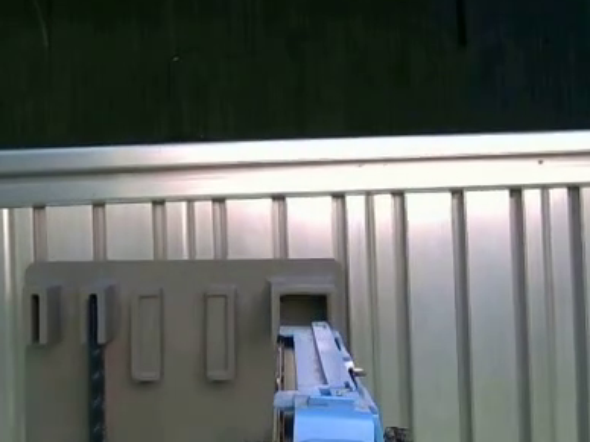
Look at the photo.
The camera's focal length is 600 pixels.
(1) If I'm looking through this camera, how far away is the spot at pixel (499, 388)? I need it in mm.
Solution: Approximately 404 millimeters
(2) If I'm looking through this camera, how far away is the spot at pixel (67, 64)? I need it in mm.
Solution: Approximately 1196 millimeters
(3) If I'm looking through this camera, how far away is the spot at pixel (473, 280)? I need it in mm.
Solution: Approximately 404 millimeters
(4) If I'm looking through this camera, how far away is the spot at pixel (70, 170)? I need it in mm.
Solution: Approximately 394 millimeters
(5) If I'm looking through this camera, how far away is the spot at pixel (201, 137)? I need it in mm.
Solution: Approximately 1207 millimeters
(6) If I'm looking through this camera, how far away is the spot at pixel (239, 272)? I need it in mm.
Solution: Approximately 390 millimeters
